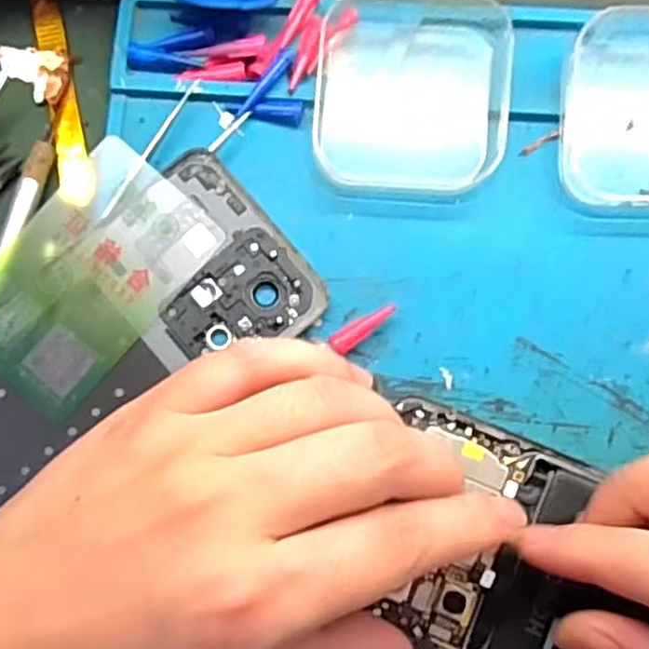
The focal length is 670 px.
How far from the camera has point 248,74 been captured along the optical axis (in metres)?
0.25

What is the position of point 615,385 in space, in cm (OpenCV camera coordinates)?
(9.3, 2.2, 23.4)

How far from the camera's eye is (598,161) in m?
0.25

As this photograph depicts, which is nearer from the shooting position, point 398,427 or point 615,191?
point 398,427

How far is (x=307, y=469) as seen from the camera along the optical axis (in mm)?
157

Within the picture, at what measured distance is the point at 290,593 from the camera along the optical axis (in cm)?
14.5

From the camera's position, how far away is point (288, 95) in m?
0.25

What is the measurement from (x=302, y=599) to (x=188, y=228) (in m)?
0.13

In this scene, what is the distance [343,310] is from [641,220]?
0.10 meters

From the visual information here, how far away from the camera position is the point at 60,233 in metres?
0.22

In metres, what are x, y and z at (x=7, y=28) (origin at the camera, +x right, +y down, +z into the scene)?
(-0.120, -0.109, 0.252)

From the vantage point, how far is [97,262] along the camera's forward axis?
0.22m

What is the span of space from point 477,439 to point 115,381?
0.391ft

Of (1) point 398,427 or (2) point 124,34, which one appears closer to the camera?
(1) point 398,427

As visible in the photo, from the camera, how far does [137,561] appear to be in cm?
14.4

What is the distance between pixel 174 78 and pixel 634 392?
0.624 feet

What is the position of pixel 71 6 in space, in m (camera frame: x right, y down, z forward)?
(-0.098, -0.118, 0.259)

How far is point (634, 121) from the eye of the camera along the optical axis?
0.26m

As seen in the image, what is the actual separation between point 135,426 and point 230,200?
0.09 m

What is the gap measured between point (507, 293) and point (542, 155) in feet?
0.17
